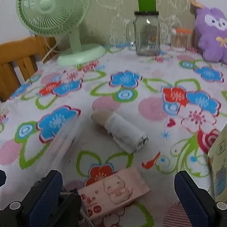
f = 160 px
Depth of the green fan located at (53, 5) from the viewer, in cm? -> About 28.1 cm from the camera.
Please work out how wide the rolled white cloth located at (125, 133) is. Give it in cm. -> 3.4 cm
depth of the rolled white cloth located at (125, 133)
Give it in cm. -> Close to 21.1 cm.
